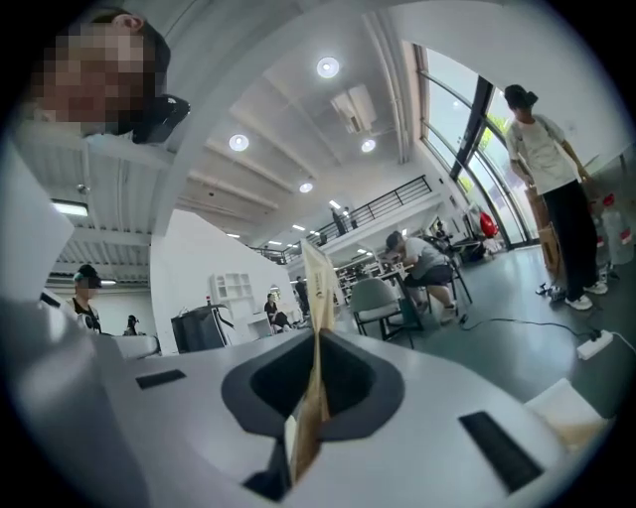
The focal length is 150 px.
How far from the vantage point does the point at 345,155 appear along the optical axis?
5.959 meters

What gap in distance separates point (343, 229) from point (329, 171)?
3.095 m

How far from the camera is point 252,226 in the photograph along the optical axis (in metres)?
9.027

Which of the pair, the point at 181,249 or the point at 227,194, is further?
the point at 227,194

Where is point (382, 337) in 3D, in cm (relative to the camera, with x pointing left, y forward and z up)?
(-72.2, 157.7, -96.3)

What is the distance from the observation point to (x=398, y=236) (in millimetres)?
1787

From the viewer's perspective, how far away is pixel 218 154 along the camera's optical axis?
4190 mm

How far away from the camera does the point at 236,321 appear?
9.044 ft

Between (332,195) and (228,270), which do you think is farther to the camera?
(332,195)

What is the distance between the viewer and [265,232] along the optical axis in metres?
8.794

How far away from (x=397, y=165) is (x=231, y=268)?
7.375m

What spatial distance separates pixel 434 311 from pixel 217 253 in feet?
15.365

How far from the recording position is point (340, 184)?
668.5 cm

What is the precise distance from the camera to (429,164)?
4041mm

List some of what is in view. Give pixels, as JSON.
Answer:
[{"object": "toothbrush", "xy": [315, 287]}]

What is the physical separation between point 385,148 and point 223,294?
809.6 centimetres

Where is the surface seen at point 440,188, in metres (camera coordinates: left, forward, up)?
(-4.218, 4.184, 2.428)

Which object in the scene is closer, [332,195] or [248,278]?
[248,278]
